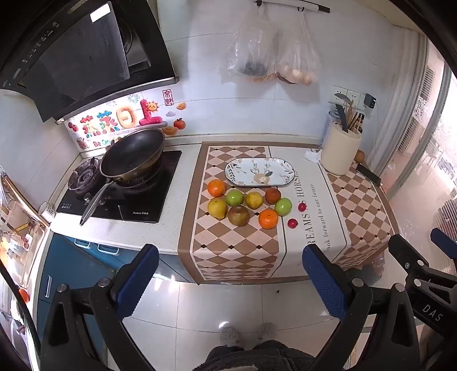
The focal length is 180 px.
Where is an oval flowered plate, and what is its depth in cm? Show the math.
Position in the image: (259, 171)
Opposite edges: (224, 172), (294, 172)
Size in the image = 294 - 224 = 70 px
Physical size ~ 27.7 cm
Depth = focal length * physical size / size in the image = 180 * 27.7 / 70 = 71.2 cm
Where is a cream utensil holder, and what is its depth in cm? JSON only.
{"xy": [340, 148], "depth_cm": 58.4}
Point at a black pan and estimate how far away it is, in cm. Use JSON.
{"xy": [132, 155], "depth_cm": 69.8}
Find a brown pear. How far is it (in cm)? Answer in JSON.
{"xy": [238, 215], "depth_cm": 51.4}
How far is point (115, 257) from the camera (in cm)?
70.5
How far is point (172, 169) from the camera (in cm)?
72.5
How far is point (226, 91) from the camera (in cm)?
64.1
